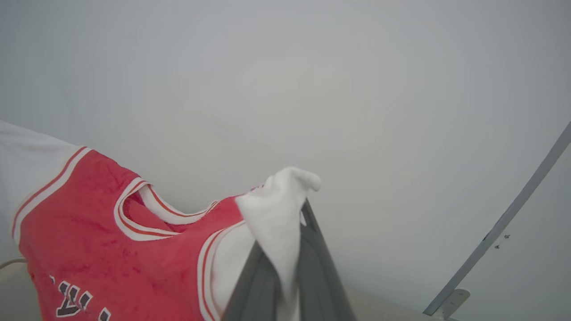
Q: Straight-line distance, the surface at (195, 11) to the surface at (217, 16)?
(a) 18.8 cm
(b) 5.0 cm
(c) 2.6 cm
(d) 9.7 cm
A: b
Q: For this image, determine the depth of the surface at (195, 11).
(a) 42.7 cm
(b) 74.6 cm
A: a
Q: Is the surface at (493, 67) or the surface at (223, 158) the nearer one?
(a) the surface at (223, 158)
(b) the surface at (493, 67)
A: b
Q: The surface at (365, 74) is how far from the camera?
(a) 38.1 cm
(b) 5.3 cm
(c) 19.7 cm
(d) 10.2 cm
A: a
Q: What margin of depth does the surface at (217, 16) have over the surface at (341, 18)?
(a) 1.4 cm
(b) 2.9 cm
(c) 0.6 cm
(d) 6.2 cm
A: d
